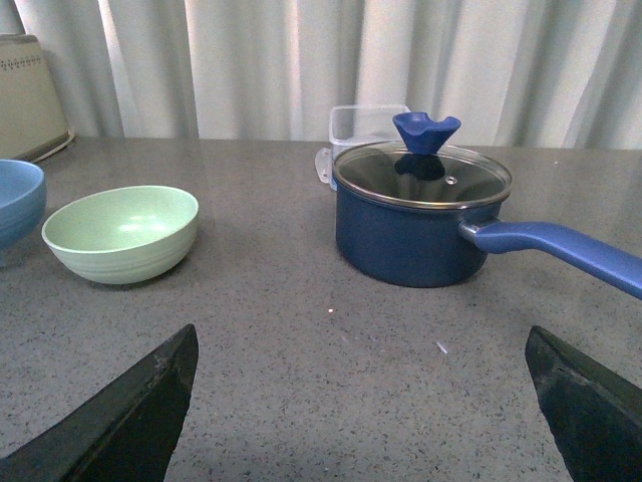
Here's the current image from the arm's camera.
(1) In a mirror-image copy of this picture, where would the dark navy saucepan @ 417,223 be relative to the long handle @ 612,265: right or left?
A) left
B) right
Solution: B)
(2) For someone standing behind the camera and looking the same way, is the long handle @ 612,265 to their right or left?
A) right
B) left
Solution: A)
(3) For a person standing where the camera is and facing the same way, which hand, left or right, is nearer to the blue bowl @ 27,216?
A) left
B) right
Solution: A)
